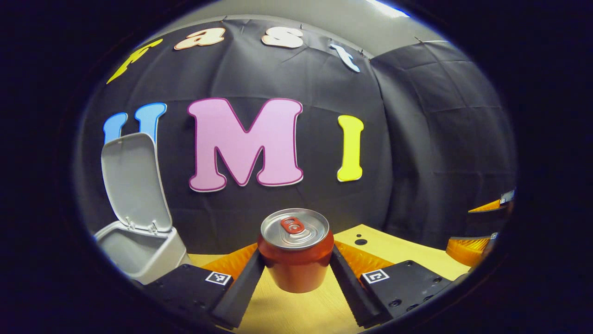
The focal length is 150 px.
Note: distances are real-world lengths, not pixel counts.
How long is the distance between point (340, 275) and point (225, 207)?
1.400 feet

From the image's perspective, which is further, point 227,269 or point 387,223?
point 387,223

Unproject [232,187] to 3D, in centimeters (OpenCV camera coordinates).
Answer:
(-19.5, 5.6, 41.2)

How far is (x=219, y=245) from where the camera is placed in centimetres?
43.6

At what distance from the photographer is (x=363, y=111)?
560mm

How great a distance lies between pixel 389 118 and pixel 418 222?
0.65 metres

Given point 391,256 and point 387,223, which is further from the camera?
point 387,223

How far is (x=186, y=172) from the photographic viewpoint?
0.35 m

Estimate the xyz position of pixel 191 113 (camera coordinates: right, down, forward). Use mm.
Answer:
(-310, -192, 320)

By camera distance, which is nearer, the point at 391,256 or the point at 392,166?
the point at 391,256

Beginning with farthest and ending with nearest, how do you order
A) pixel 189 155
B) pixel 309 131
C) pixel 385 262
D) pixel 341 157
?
pixel 341 157 > pixel 309 131 > pixel 189 155 > pixel 385 262

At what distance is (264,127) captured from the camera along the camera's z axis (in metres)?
0.41

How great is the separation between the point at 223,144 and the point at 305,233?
1.236 feet

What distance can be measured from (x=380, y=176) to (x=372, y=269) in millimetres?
675

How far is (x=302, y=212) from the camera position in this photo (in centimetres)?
11.9

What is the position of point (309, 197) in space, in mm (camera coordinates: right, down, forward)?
(44, 107, 515)

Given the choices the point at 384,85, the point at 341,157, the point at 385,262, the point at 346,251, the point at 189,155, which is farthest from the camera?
the point at 384,85

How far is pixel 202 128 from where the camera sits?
344 millimetres

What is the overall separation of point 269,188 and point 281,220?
352mm

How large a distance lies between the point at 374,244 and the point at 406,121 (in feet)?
2.31

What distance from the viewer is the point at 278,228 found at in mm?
104

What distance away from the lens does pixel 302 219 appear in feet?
0.37

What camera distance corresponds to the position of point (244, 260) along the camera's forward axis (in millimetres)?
95
